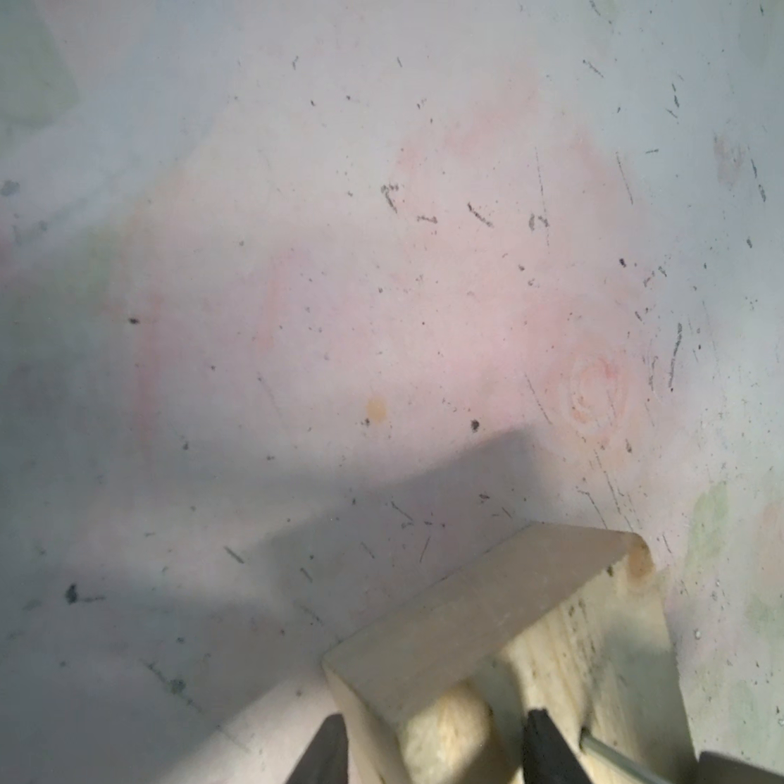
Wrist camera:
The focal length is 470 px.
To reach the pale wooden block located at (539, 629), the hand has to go right.
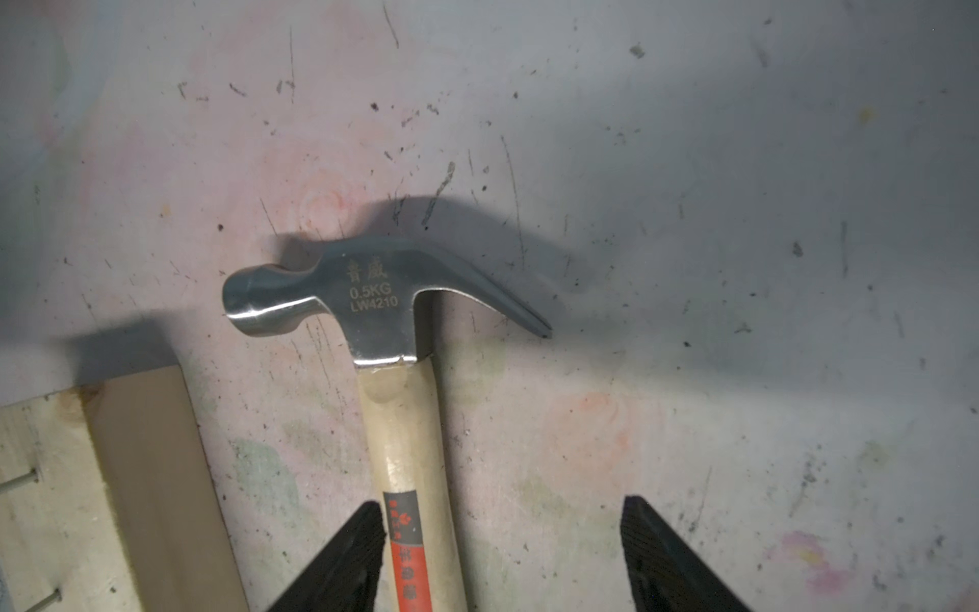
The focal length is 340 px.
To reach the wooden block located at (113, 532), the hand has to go left.
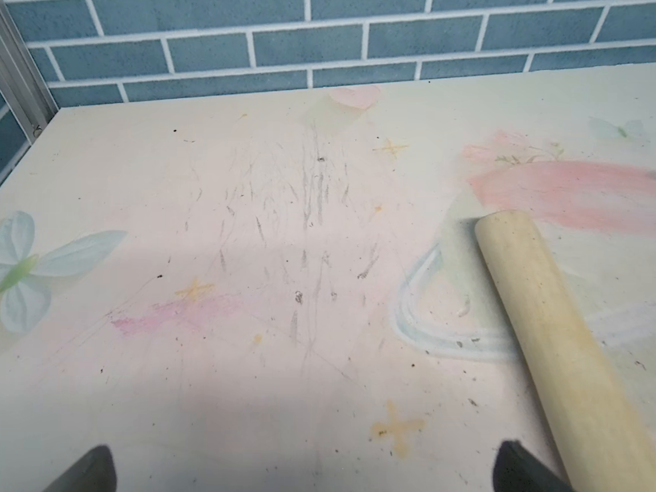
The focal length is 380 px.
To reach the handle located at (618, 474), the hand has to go right.
